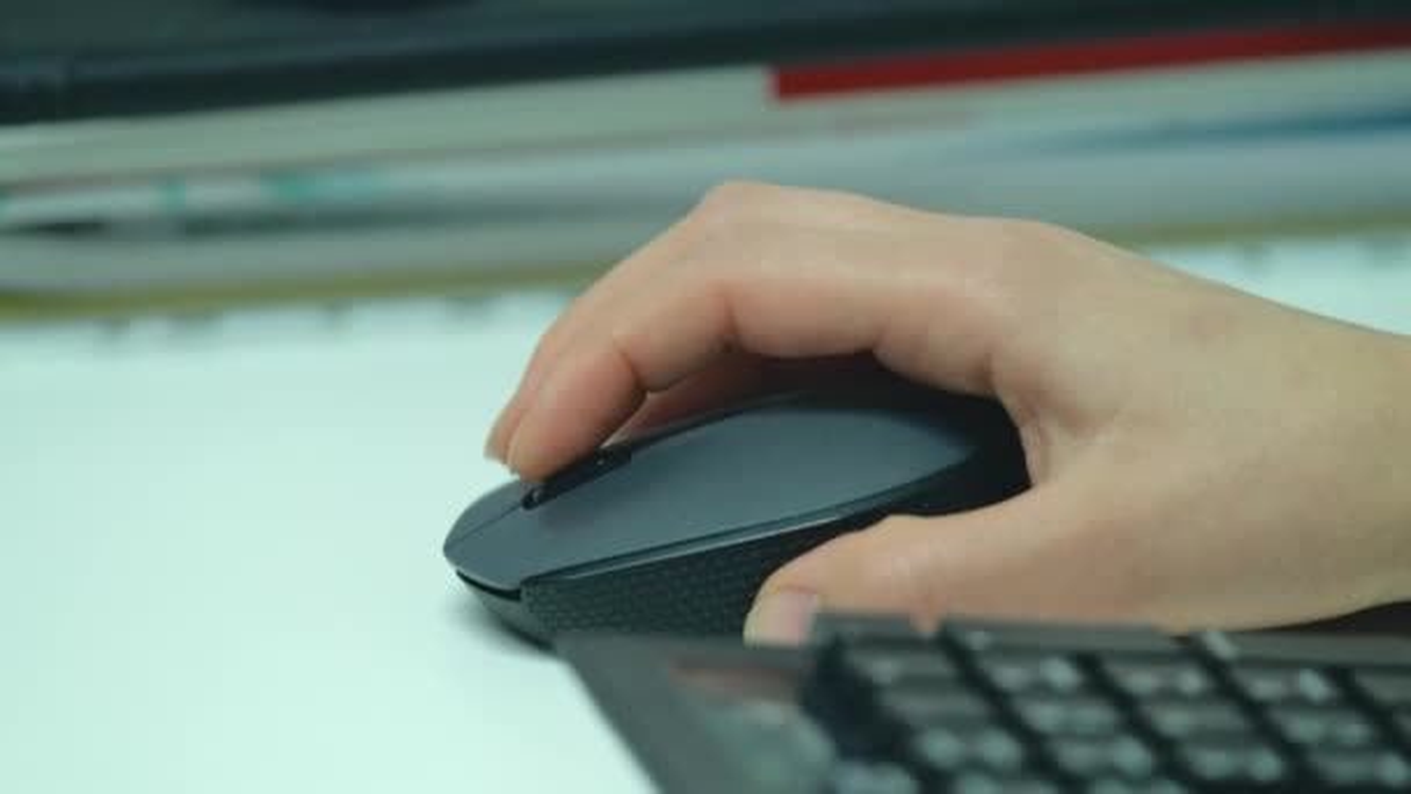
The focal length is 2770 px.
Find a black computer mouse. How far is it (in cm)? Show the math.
Location: (725, 507)
Edges: (460, 576), (1012, 428)
Apparent span = √((1012 - 460)² + (576 - 428)²) = 571 px
Physical span ≈ 9.3 cm
Distance = focal length · physical span / apparent span = 2770 · 9.3 / 571 = 45.1 cm
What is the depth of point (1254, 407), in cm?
44.0
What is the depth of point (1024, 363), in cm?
44.8
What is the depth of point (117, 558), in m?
0.516
